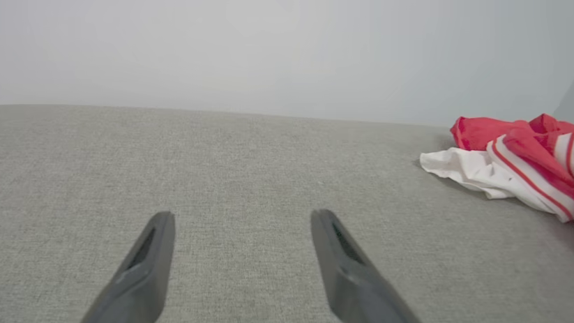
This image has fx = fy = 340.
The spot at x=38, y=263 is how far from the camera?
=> 19.4 cm
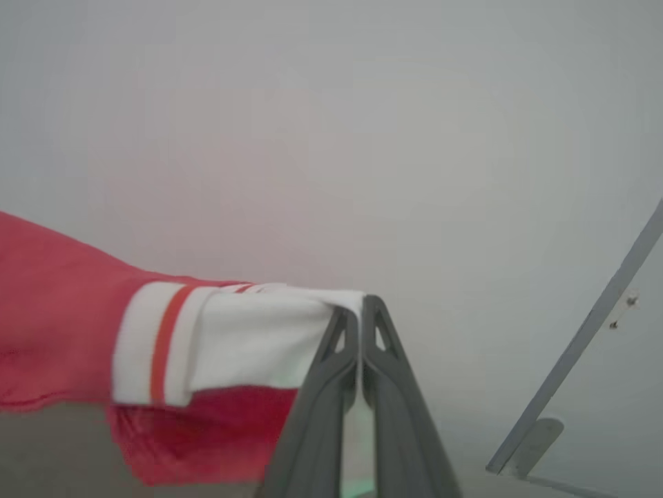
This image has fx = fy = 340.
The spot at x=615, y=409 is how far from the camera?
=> 39.6 cm
